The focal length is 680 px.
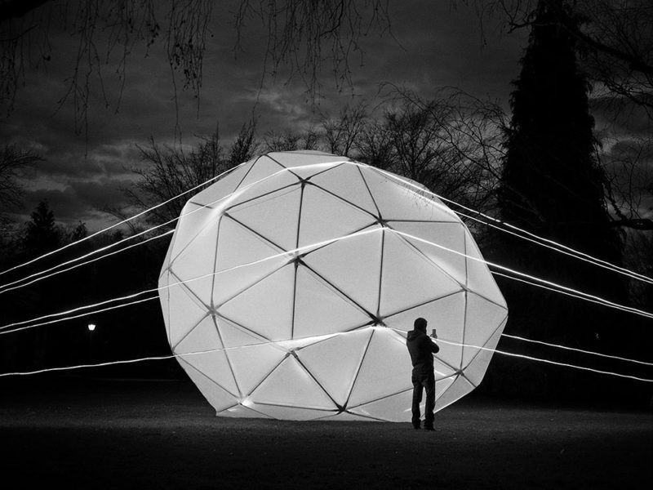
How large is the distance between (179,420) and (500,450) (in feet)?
19.4

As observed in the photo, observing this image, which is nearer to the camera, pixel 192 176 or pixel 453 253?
pixel 453 253

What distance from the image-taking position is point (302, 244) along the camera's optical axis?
36.8ft

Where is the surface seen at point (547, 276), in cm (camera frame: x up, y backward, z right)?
(-97, -2103, 682)

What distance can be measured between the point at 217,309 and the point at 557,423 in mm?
6353

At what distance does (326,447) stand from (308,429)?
2213 mm

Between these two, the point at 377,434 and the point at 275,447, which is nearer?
the point at 275,447

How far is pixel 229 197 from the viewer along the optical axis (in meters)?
12.4

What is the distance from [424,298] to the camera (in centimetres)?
1127

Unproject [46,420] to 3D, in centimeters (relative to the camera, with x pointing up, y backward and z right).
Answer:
(-307, -1195, -492)

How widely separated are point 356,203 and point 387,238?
0.83 m

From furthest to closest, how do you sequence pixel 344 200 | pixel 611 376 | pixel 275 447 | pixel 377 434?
pixel 611 376
pixel 344 200
pixel 377 434
pixel 275 447

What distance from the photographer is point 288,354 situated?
36.4 ft

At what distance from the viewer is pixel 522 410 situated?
15.9 m

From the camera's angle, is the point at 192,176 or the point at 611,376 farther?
the point at 192,176

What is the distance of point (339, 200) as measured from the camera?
11.6m

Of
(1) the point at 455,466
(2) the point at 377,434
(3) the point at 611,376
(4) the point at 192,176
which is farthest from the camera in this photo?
(4) the point at 192,176

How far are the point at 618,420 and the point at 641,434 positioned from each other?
140 inches

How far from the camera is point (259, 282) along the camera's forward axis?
11219 millimetres

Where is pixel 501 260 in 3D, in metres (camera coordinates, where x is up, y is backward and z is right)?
(-0.54, -23.09, 5.94)

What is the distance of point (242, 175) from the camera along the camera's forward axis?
13.0 metres

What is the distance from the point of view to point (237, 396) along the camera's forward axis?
1168 cm

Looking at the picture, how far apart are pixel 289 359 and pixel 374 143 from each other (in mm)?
21872
